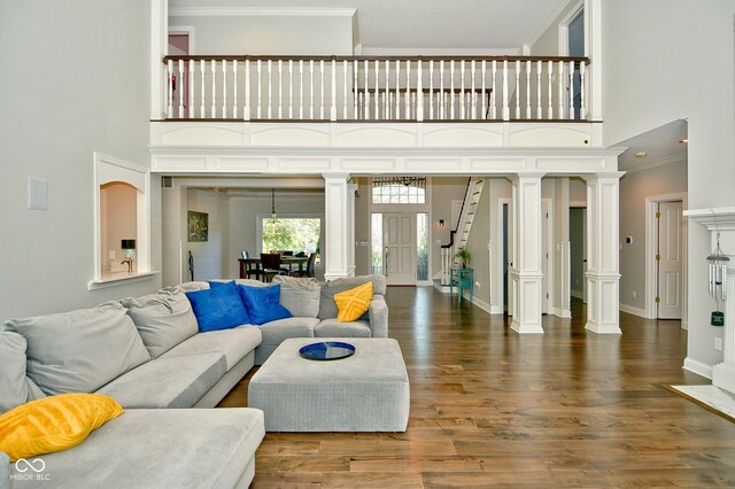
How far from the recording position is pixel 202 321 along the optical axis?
3.65 metres

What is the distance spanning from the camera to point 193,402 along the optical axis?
7.93 feet

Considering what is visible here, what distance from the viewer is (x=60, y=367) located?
2148 millimetres

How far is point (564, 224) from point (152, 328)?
19.8ft

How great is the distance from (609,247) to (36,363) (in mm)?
6072

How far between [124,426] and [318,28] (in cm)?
608

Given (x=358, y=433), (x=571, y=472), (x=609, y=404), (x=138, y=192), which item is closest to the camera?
(x=571, y=472)

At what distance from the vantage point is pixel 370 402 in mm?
2533

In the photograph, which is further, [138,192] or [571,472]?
[138,192]

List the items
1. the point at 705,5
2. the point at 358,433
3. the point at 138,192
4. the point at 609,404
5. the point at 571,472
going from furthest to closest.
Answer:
the point at 138,192, the point at 705,5, the point at 609,404, the point at 358,433, the point at 571,472

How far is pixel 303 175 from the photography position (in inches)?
211

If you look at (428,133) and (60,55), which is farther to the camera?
(428,133)

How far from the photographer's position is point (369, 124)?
205 inches

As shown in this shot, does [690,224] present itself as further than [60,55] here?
Yes

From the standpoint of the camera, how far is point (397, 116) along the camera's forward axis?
5500mm

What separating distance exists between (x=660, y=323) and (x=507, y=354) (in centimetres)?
337

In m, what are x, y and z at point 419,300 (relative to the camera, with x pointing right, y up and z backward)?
(1.11, -1.19, -8.27)

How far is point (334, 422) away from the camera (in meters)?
2.54

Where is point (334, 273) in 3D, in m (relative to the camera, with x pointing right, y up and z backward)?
(-0.44, -0.40, -5.24)

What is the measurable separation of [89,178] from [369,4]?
4.67 m

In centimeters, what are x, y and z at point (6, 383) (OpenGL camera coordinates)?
(-170, -66, -183)

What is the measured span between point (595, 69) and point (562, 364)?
3893mm

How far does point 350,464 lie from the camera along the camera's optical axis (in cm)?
222
